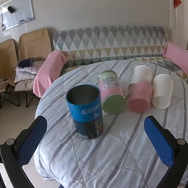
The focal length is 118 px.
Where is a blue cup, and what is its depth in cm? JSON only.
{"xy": [85, 113], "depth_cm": 19.8}
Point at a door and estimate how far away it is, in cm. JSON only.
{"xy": [181, 10], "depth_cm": 171.5}
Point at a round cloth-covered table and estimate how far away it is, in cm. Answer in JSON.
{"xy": [116, 157], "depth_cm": 19.6}
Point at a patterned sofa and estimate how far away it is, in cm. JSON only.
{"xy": [111, 46], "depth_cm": 138.8}
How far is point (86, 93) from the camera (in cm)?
24.6
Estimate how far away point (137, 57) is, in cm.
144.9
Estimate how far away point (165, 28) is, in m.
1.525
